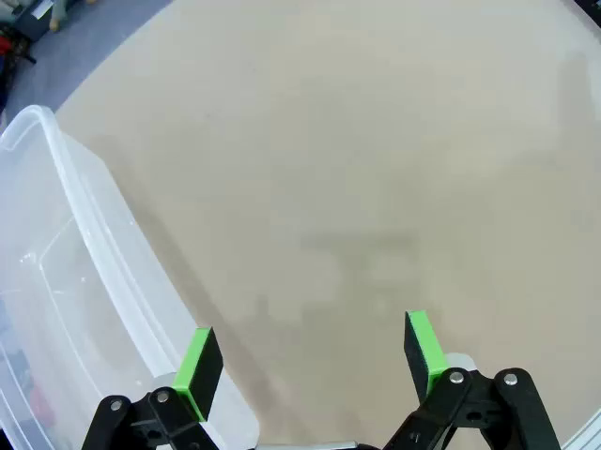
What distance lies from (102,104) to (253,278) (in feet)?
0.831

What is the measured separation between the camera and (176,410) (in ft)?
0.310

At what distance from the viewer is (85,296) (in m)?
0.281

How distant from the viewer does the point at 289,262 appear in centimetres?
25.5

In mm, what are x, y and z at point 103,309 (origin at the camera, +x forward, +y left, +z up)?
(276, 184, -75)

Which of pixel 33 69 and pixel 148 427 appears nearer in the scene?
pixel 148 427

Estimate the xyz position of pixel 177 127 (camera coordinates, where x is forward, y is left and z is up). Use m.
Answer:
(0.286, 0.111, 0.094)

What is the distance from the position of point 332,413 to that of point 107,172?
0.956ft

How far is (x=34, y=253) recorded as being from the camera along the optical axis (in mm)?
300

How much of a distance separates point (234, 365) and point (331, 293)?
0.096 metres

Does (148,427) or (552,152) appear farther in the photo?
(552,152)

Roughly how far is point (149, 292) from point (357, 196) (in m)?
0.164

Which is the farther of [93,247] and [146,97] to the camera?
[146,97]

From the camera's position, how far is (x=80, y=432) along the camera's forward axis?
0.869ft

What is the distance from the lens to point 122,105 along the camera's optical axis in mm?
302

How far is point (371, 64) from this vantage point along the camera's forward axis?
0.264 meters

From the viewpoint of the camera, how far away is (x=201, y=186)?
27.5cm
